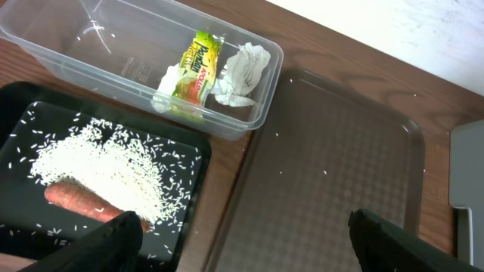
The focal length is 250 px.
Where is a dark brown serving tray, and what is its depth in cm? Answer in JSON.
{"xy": [333, 163], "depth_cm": 40.6}
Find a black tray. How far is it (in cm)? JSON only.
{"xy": [57, 106], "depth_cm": 34.4}
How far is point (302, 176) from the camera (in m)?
0.39
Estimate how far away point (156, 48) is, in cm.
39.9
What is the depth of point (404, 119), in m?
0.46
